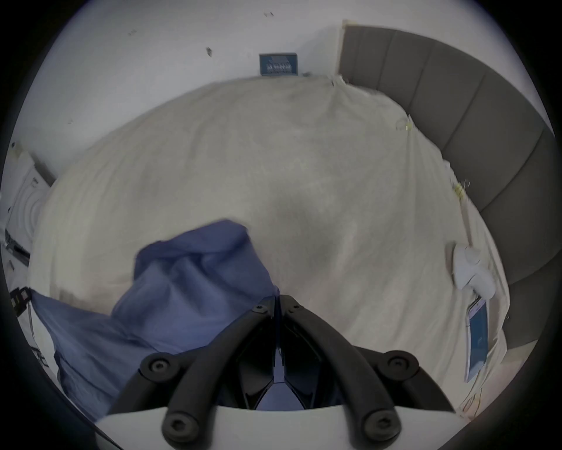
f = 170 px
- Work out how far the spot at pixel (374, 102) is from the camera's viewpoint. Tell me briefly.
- Somewhere near 323 millimetres.
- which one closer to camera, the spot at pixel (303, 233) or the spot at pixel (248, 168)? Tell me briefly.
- The nearer one is the spot at pixel (303, 233).
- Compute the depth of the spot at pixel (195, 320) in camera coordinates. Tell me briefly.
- Around 136 millimetres.
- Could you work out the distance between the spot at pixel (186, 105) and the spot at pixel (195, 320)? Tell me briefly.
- Roughly 608 millimetres.
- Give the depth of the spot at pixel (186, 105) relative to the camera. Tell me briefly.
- That's 401 millimetres.
